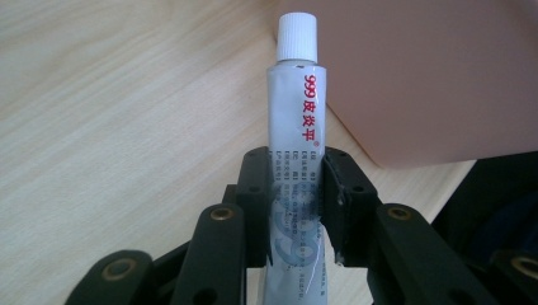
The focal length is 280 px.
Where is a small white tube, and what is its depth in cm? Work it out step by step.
Pixel: (296, 276)
Opposite edges: (272, 158), (321, 158)
Size in pixels = 321 - 272 = 49 px
Physical size ~ 1.8 cm
Depth = focal length * physical size / size in pixels = 280 * 1.8 / 49 = 10.3 cm
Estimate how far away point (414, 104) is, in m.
0.145
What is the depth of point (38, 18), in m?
0.155
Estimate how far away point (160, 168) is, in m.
0.162
